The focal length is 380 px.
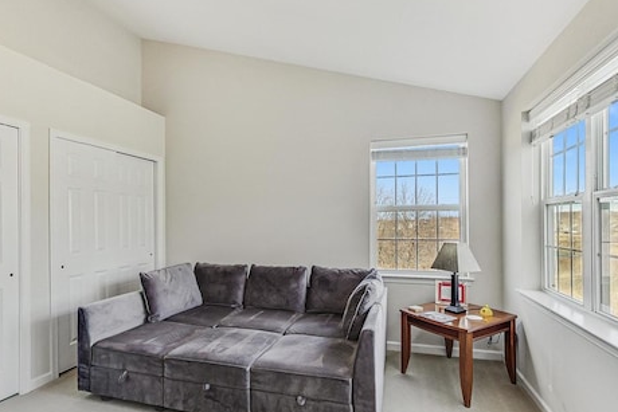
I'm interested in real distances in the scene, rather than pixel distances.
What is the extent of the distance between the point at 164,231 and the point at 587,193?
381 cm

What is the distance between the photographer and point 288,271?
137 inches

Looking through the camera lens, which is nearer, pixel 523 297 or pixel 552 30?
pixel 552 30

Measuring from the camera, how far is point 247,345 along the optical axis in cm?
250

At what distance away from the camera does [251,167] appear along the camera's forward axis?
4.01 m

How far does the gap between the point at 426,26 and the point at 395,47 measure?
441mm

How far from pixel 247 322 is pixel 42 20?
3.12 meters

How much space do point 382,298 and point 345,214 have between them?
112 centimetres

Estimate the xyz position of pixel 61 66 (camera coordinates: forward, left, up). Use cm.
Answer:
(347, 224, 125)

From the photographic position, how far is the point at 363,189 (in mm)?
3716

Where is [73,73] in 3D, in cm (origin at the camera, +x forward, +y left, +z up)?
(358, 220, 123)

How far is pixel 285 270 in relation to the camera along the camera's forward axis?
3489mm

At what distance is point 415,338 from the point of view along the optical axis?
3.53m

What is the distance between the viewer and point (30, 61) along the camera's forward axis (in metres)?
2.84

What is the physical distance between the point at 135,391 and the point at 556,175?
10.7ft

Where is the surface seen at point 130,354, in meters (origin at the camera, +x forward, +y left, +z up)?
(2.46, 1.19, -1.00)

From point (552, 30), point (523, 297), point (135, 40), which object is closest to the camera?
point (552, 30)

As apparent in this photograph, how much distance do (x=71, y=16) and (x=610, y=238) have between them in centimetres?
453

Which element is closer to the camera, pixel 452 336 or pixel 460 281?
pixel 452 336

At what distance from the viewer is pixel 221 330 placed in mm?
2832

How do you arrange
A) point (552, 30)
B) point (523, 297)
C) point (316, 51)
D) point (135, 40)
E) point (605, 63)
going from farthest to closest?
point (135, 40) → point (316, 51) → point (523, 297) → point (552, 30) → point (605, 63)

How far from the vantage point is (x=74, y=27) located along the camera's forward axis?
359cm
